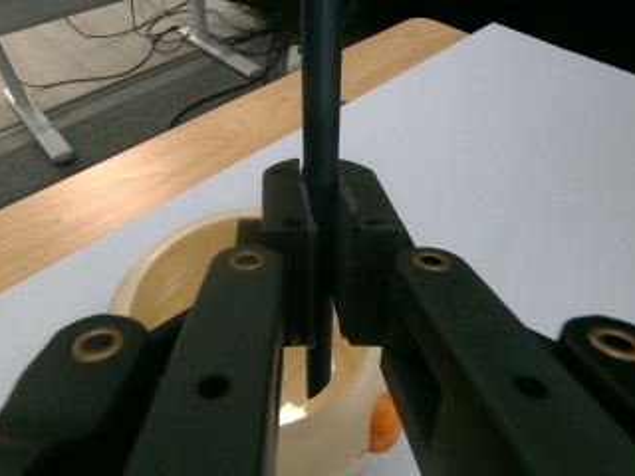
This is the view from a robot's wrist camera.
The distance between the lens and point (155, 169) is 354 mm.
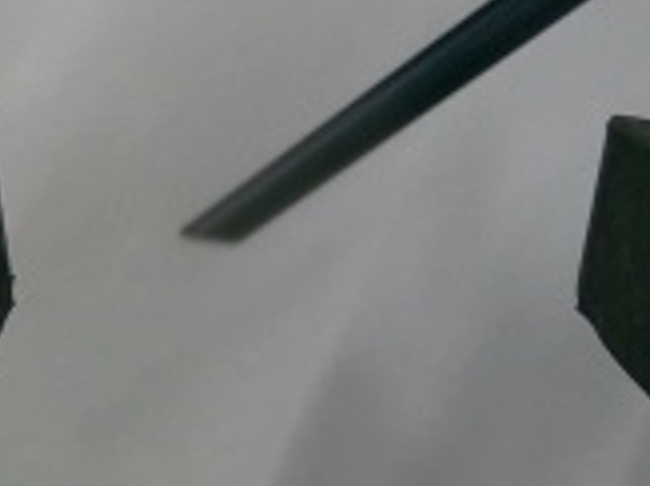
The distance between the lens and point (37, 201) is 183 mm.
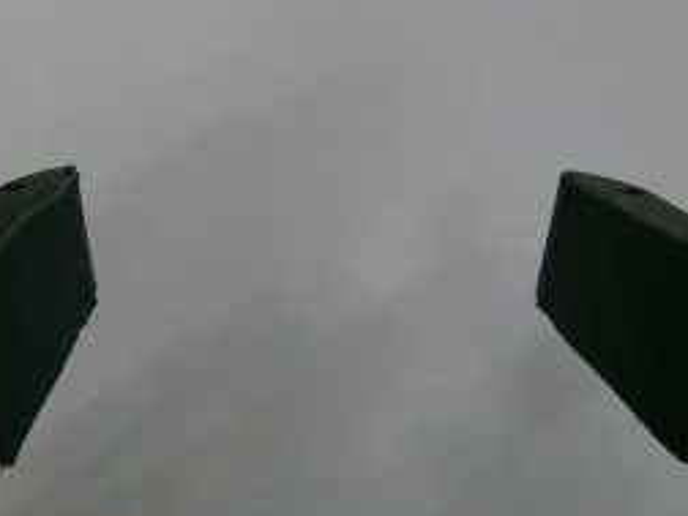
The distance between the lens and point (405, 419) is 117 mm.
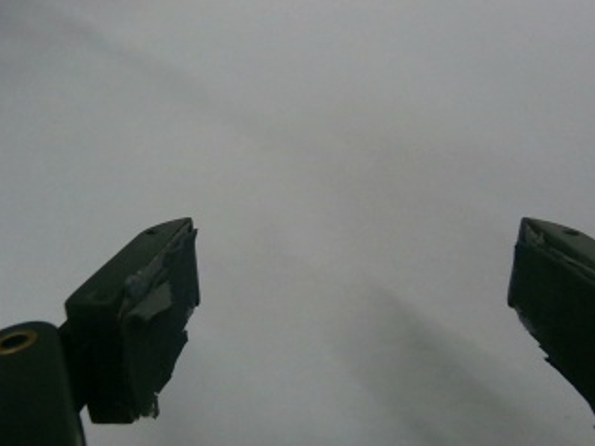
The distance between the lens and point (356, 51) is 213 mm.
